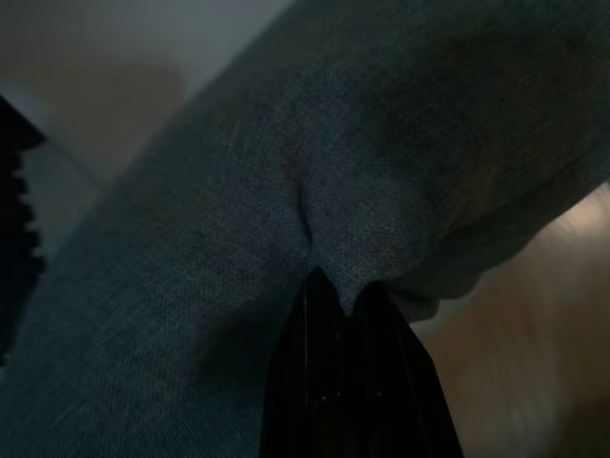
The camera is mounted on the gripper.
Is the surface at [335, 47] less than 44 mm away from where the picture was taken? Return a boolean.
false

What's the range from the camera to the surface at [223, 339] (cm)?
about 9.8 cm

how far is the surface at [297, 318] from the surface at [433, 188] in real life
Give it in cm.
about 4.3 cm

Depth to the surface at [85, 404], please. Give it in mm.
about 95 mm

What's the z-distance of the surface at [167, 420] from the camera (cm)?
about 9.1 cm

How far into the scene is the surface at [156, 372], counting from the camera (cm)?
about 9.5 cm

